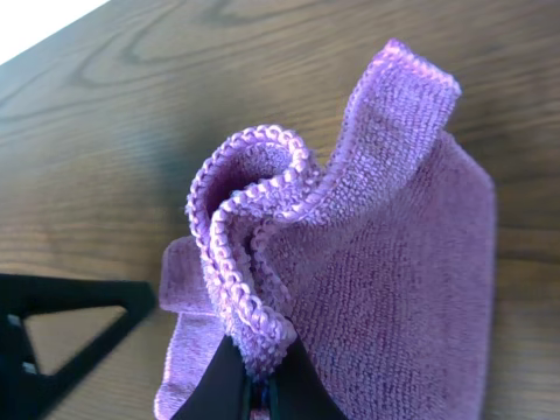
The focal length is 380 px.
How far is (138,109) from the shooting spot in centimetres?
34.4

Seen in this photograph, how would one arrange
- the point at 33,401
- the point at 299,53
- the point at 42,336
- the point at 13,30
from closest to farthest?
the point at 33,401, the point at 299,53, the point at 42,336, the point at 13,30

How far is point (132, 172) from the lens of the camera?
0.321 metres

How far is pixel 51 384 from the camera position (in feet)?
0.495

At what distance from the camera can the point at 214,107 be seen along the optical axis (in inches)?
11.69

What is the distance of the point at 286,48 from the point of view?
27.9 cm

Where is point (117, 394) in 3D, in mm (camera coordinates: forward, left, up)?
(260, 115, -131)

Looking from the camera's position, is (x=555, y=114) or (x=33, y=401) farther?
(x=555, y=114)

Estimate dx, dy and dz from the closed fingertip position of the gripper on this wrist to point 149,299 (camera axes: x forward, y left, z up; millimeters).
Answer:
(102, 63, -13)

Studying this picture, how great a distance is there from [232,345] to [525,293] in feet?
0.497

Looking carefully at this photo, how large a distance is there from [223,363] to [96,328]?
0.265m

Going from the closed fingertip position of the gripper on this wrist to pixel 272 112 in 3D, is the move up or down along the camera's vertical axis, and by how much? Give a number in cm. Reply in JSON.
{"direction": "up", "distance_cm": 10.3}

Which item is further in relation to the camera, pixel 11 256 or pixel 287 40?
pixel 11 256

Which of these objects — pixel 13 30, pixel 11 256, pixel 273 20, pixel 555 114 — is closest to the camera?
pixel 555 114

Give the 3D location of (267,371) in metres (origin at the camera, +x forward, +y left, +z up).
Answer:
(0.071, 0.002, -0.030)

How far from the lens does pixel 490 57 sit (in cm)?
20.8

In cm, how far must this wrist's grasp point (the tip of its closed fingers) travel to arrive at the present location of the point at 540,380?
13.5

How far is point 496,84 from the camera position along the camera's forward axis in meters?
0.203

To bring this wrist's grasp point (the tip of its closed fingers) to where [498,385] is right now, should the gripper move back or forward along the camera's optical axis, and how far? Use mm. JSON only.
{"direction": "forward", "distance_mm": 71}

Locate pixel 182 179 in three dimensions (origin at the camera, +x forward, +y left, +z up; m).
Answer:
(0.290, 0.076, 0.024)

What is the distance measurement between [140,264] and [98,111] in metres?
0.186

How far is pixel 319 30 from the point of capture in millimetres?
269

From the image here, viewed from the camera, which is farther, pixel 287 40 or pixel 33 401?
pixel 287 40

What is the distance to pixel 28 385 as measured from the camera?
0.475 ft

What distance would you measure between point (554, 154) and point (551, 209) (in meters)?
0.027

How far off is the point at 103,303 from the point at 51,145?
0.976 feet

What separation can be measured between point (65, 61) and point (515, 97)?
1.539ft
